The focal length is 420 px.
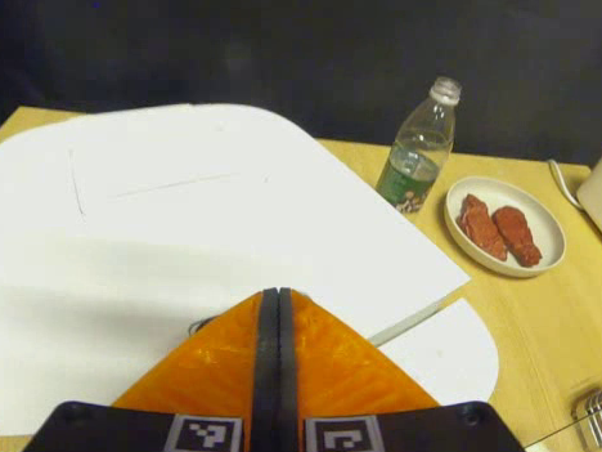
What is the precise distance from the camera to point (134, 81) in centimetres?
53.2

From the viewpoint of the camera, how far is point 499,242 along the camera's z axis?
505 millimetres

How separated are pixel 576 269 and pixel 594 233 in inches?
4.97

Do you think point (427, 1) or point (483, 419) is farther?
point (427, 1)

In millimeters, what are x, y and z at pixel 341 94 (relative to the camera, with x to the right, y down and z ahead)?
(62, -217, 576)

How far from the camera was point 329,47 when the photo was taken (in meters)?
0.516

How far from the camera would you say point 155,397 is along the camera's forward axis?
0.300 feet

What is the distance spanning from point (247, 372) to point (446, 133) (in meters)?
0.375

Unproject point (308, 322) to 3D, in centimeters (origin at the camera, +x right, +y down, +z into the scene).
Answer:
(0.3, 3.7, 13.6)

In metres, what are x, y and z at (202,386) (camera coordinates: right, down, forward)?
(-0.024, 0.049, 0.098)

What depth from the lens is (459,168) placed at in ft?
2.146

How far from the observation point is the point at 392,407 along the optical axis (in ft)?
0.304

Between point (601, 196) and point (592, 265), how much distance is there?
0.124 metres

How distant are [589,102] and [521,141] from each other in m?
0.176

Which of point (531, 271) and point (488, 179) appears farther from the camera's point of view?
point (488, 179)

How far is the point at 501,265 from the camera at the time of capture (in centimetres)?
46.7

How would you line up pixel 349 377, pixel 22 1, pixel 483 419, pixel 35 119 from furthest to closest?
pixel 35 119, pixel 22 1, pixel 349 377, pixel 483 419

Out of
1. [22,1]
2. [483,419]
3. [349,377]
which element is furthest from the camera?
[22,1]

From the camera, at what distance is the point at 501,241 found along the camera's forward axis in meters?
0.508

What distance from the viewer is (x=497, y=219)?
1.746ft

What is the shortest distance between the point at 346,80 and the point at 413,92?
11.0 centimetres

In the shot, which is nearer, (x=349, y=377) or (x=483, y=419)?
(x=483, y=419)

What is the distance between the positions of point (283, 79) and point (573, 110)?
21.73 inches
